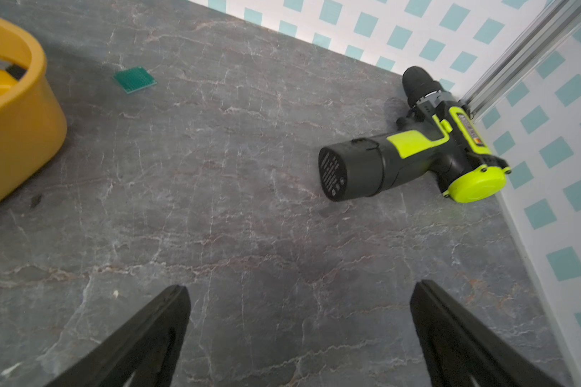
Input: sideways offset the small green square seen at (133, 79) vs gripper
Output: left 17.4 cm
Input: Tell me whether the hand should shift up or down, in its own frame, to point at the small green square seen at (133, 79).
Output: up
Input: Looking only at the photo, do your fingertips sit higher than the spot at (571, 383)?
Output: yes
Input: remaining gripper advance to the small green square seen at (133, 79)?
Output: 19.3 cm
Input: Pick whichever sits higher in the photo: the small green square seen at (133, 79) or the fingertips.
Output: the small green square seen at (133, 79)
